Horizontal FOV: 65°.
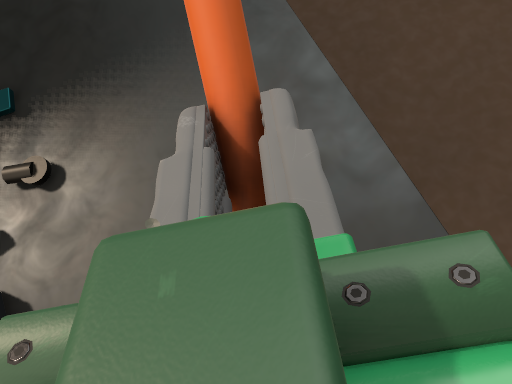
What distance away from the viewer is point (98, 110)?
582 millimetres

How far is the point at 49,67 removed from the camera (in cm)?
62.0

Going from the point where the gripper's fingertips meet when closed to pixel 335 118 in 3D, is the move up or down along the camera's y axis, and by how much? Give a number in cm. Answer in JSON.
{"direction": "up", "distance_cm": 7.1}

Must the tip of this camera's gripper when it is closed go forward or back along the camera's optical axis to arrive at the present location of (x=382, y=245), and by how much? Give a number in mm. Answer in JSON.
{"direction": "forward", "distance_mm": 310}

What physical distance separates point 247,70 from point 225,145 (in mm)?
28

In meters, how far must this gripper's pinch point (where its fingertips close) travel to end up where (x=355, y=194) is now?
0.357

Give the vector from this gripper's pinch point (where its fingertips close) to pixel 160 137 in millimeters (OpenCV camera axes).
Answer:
(-124, -50, 397)

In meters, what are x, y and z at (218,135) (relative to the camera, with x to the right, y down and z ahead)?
(-0.014, -0.021, 0.149)

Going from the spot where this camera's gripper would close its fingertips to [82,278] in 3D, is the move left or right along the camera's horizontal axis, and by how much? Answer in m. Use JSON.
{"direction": "left", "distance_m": 0.211}

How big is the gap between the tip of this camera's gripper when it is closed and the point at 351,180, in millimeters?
361

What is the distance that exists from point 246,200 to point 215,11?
0.066 meters

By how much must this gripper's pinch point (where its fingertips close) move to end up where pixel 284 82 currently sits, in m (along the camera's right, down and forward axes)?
(0.045, -0.125, 0.396)

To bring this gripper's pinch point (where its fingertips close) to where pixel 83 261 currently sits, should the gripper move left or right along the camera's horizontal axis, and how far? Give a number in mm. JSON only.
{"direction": "left", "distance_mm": 212}

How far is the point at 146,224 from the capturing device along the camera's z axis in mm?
61

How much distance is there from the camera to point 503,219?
4.029 ft

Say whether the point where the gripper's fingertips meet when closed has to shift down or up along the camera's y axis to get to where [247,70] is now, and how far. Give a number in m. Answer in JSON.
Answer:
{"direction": "up", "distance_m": 0.019}

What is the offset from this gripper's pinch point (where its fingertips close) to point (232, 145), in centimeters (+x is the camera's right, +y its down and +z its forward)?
(-0.3, 0.8, -1.0)

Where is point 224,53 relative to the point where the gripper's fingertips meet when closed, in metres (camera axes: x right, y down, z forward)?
(-0.005, -0.023, -0.017)

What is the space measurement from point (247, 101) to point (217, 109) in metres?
0.011

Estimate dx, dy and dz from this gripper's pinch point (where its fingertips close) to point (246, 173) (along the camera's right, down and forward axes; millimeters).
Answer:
(2, 18, -9)
